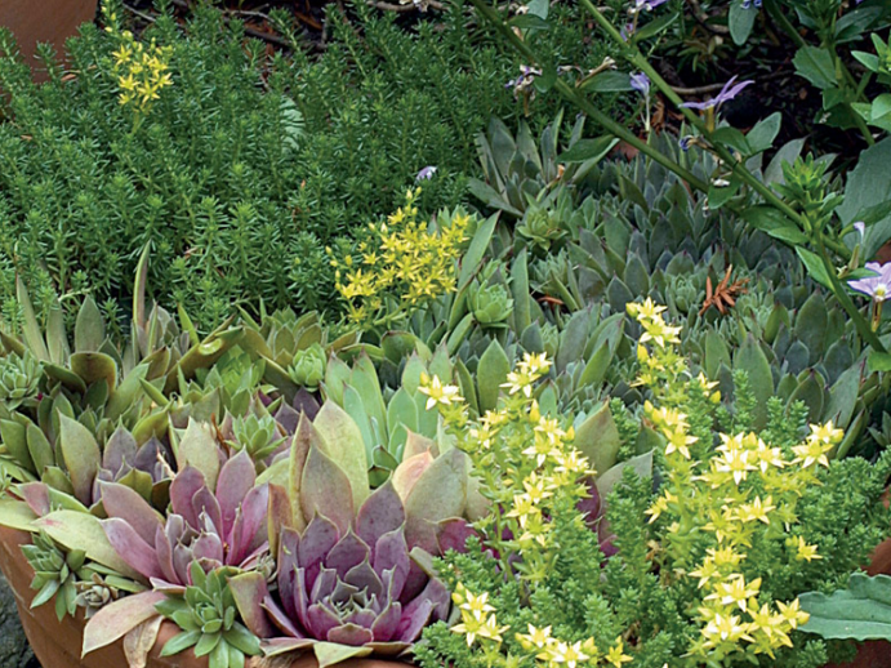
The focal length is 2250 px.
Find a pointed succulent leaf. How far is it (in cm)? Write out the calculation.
Pixel: (343, 446)
Edges: (325, 404), (365, 495)
Apparent size = sqrt((365 - 325)^2 + (495 - 404)^2) = 99 px
True size ≈ 4.5 cm
Distance = focal length * true size / apparent size = 2250 * 4.5 / 99 = 102.3 cm
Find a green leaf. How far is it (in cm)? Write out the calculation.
Pixel: (83, 538)
Edges: (45, 515), (130, 569)
Apparent size = sqrt((130 - 45)^2 + (569 - 515)^2) = 101 px
True size ≈ 4.6 cm
Distance = focal length * true size / apparent size = 2250 * 4.6 / 101 = 102.5 cm
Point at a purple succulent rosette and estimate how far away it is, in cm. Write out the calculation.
Pixel: (353, 547)
Edges: (290, 653), (431, 446)
Apparent size = sqrt((431 - 290)^2 + (653 - 446)^2) = 250 px
True size ≈ 11.0 cm
Distance = focal length * true size / apparent size = 2250 * 11.0 / 250 = 99.0 cm
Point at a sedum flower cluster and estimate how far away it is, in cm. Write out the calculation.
Pixel: (400, 265)
Edges: (344, 301), (471, 218)
Apparent size = sqrt((471 - 344)^2 + (301 - 218)^2) = 152 px
True size ≈ 7.6 cm
Distance = focal length * true size / apparent size = 2250 * 7.6 / 152 = 112.5 cm
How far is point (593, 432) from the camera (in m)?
1.009
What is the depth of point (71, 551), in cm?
101.4
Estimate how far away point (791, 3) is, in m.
1.148
